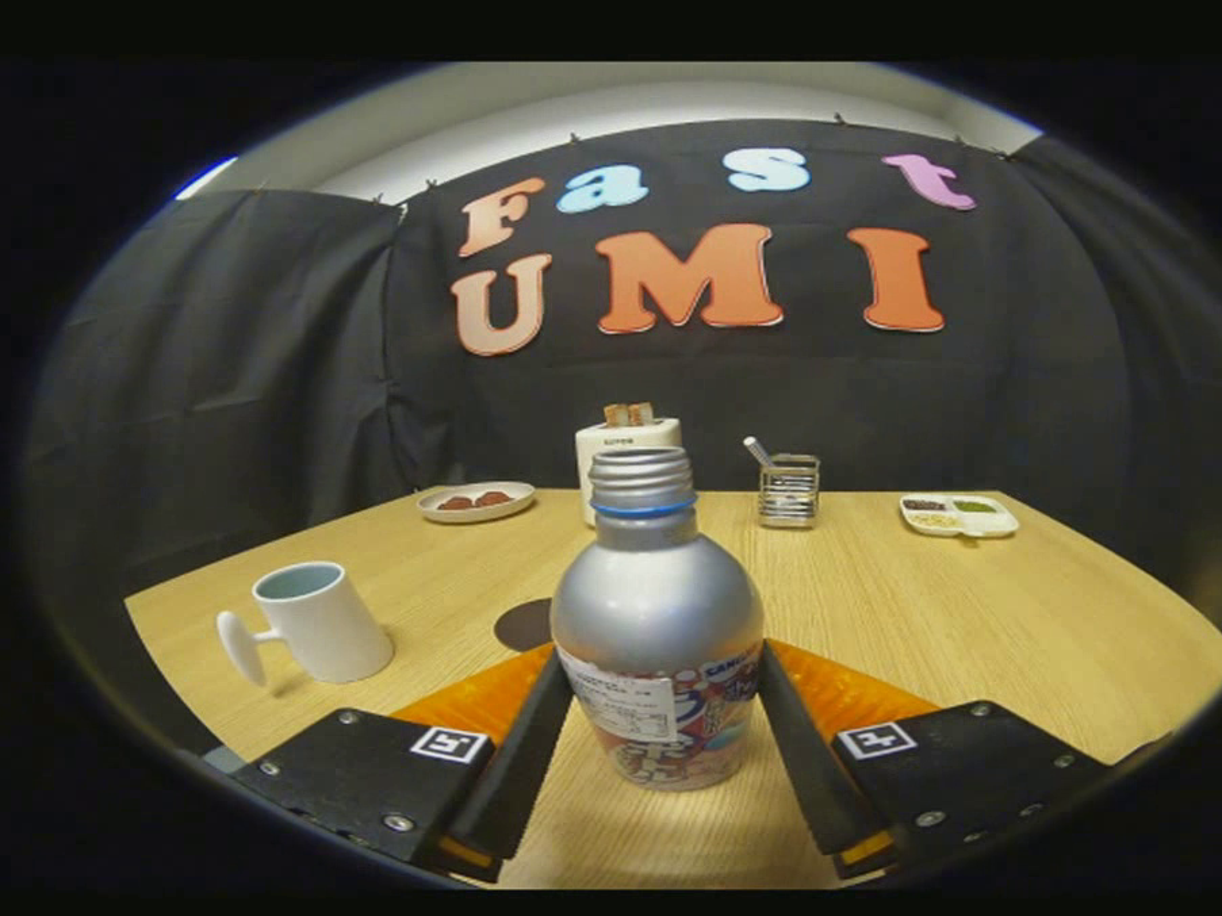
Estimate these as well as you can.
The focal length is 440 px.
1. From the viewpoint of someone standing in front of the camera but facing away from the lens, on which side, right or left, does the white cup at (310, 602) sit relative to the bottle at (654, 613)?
Left
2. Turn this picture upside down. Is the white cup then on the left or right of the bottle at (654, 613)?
Right
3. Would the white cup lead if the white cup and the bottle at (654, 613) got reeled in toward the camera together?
No
